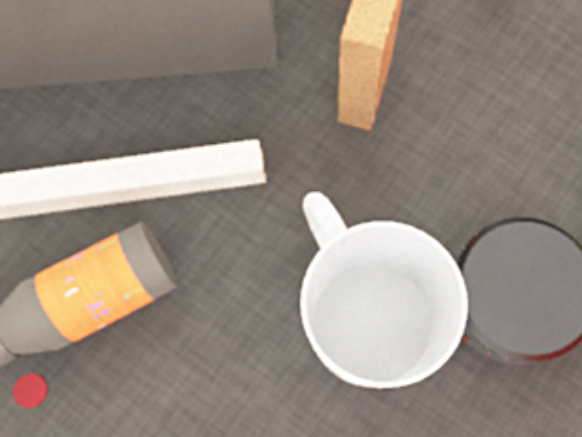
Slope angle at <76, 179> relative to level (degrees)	0°
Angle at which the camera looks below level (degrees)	74°
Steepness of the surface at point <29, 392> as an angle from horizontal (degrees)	0°
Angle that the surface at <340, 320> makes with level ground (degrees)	0°
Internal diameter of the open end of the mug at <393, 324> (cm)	7 cm
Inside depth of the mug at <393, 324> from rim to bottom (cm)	9 cm
